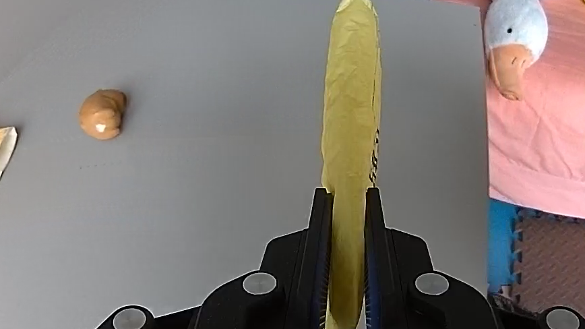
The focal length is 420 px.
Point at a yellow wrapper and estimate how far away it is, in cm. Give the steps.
Location: (352, 112)
Edge pixels: (321, 175), (375, 178)
Size in pixels = √((375 - 321)² + (178 - 175)²) = 54 px
Physical size ≈ 1.5 cm
Distance from the camera = focal length · physical size / size in pixels = 420 · 1.5 / 54 = 11.7 cm
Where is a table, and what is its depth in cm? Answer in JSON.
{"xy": [211, 100], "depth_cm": 32.3}
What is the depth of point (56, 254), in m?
0.21
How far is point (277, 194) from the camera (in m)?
0.26
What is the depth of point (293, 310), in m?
0.07
